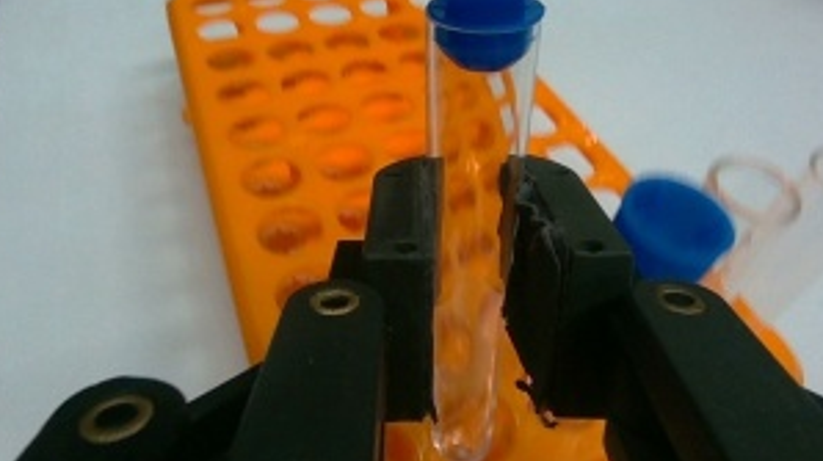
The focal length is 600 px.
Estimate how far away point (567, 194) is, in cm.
8.7
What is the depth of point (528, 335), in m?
0.08
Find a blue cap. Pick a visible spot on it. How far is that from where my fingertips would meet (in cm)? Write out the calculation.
Where the fingertips would meet: pixel (465, 228), depth ~ 11.4 cm
Blue cap: pixel (675, 230), depth ~ 7.6 cm
Ahead = object depth - fingertip depth = 7.6 - 11.4 = -3.8 cm
Right of the fingertips ~ 2.4 cm
Down from the fingertips ~ -0.2 cm
Total distance = sqrt(ahead**2 + right**2 + down**2) = sqrt((-3.8)**2 + 2.4**2 + (-0.2)**2) = 4.5 cm
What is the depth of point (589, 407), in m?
0.08
